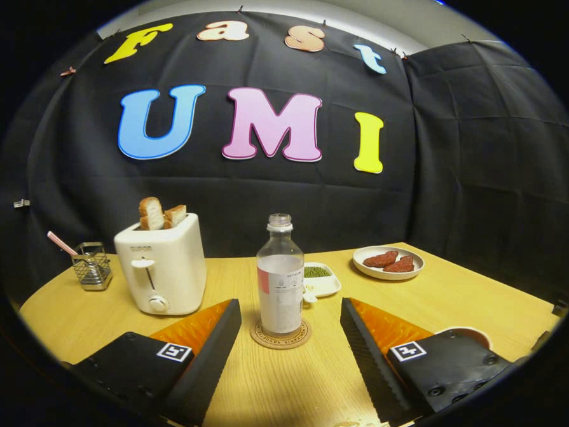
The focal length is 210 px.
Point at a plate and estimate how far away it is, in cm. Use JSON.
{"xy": [367, 252], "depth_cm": 56.7}
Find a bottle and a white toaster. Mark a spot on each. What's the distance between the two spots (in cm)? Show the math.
Bottle: at (280, 257), depth ≈ 21.3 cm
White toaster: at (161, 254), depth ≈ 23.2 cm
Offset in the image plane ≈ 16.3 cm
Depth offset = 23.2 - 21.3 = 1.9 cm
Straight-line distance = sqrt(offset in the image plane^2 + depth offset^2) = sqrt(16.3^2 + 1.9^2) = 16.4 cm
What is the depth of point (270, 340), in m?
0.227
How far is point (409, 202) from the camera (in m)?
0.932
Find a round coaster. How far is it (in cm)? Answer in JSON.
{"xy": [274, 343], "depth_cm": 22.2}
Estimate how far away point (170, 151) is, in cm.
49.8
